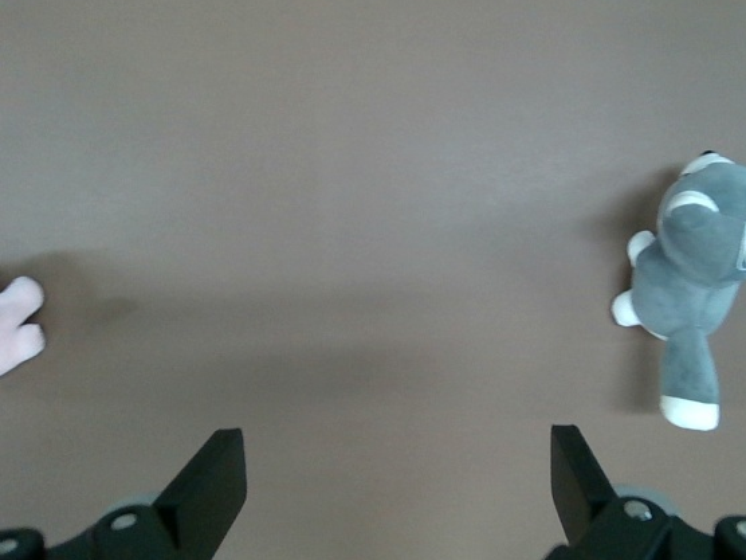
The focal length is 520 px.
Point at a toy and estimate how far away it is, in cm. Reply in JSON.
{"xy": [22, 343], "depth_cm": 57.6}
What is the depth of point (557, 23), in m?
0.595
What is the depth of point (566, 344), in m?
0.613
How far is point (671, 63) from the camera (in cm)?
59.7
